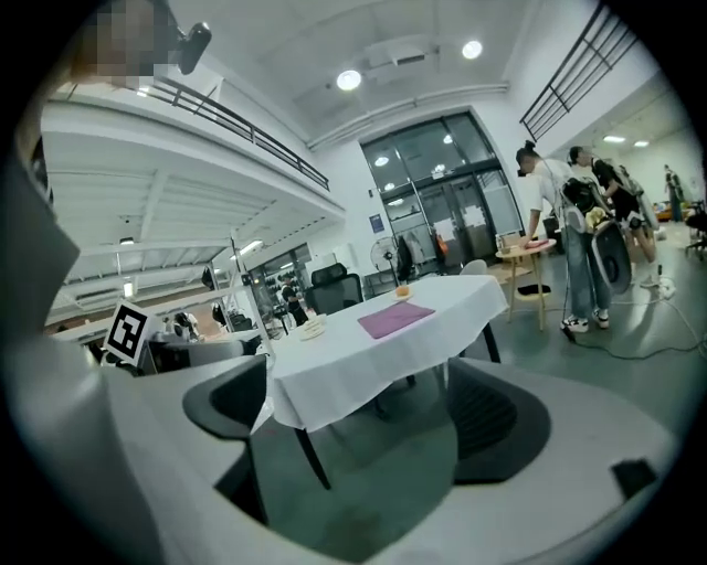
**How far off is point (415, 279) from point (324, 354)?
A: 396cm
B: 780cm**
A

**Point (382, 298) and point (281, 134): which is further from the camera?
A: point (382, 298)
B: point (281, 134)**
B

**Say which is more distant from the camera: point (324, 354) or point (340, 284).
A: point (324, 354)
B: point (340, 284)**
B

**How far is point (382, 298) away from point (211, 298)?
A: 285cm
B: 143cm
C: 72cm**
B

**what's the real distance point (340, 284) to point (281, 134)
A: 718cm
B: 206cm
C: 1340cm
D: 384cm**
D

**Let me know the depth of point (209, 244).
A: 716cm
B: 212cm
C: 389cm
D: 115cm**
D

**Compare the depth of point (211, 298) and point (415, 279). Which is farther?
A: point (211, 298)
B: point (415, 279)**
B

